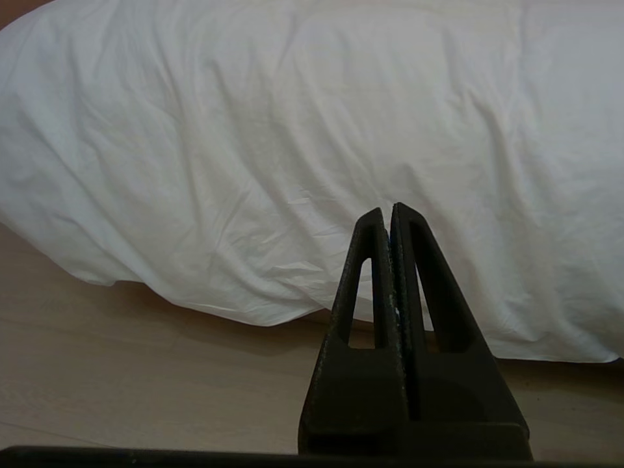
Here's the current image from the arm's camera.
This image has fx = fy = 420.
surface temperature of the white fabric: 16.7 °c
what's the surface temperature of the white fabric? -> the white fabric's surface temperature is 16.7 °c.
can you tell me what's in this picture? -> a black gripper points at a large, puffy piece of white bedding or cushion above a pale wood-look floor.
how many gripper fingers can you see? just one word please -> two
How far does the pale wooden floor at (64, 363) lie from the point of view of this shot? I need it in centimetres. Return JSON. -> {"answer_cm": 89.0}
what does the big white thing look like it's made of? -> it looks like it's made of soft, wrinkled fabric.
